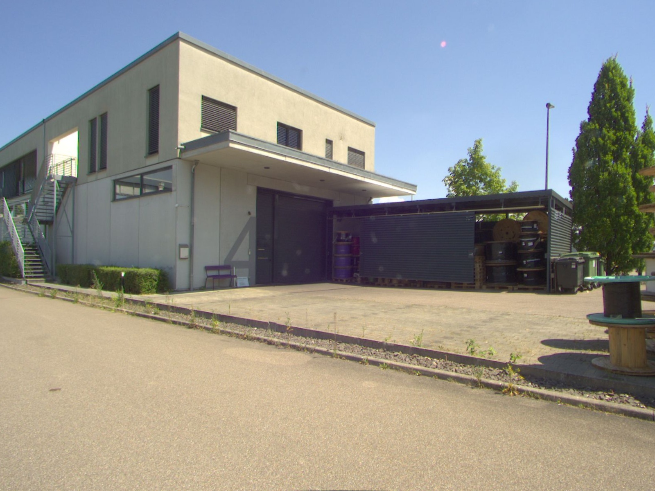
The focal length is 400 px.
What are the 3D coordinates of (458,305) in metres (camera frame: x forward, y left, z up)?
(11.05, -3.65, -1.61)

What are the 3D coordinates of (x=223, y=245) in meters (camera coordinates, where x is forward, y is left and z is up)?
(16.40, 4.17, 0.00)

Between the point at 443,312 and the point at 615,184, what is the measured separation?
11.6 m

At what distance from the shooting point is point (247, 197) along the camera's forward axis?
680 inches

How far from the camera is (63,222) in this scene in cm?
2330

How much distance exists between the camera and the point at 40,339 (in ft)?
24.8

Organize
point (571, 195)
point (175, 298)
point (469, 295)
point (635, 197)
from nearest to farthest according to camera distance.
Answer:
point (175, 298), point (469, 295), point (635, 197), point (571, 195)

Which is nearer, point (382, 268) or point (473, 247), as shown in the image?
point (473, 247)

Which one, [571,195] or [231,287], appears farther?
[571,195]

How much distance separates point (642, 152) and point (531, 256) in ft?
22.4

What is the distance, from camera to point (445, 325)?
26.3 feet

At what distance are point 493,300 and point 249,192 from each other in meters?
10.6

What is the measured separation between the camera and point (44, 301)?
1376cm

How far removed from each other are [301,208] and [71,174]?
16.1 metres

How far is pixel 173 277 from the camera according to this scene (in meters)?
15.1

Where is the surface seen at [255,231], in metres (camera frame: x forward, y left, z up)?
(17.56, 3.10, 0.58)

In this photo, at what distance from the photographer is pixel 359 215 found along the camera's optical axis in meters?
22.0

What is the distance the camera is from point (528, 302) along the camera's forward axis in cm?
1157

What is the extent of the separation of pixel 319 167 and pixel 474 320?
9497mm

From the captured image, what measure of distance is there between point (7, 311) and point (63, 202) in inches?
565

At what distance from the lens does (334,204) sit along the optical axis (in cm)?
2154

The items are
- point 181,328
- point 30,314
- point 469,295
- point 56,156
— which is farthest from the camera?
point 56,156

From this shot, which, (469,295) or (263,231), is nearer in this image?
(469,295)
